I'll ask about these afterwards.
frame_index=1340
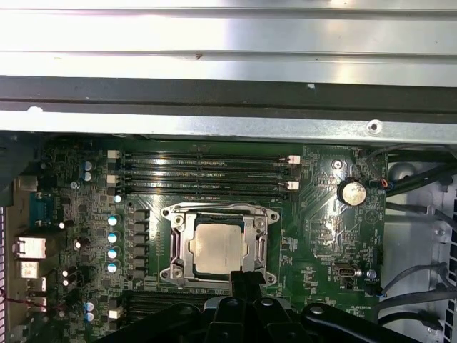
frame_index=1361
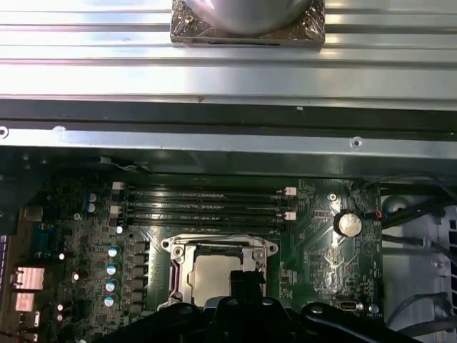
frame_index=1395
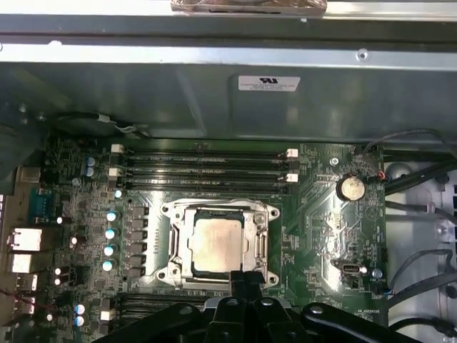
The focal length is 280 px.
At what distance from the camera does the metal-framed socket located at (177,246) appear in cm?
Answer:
24.2
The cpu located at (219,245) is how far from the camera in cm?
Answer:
23.8
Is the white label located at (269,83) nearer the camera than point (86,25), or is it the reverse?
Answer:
point (86,25)
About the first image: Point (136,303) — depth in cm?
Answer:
25.2
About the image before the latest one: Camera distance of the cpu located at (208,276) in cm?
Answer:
24.3
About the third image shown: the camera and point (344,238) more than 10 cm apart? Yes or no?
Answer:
yes
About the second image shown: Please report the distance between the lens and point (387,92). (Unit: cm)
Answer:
28.9
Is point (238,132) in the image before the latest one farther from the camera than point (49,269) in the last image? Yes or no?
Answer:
no
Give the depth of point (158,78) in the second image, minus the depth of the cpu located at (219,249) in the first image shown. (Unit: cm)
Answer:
5.6
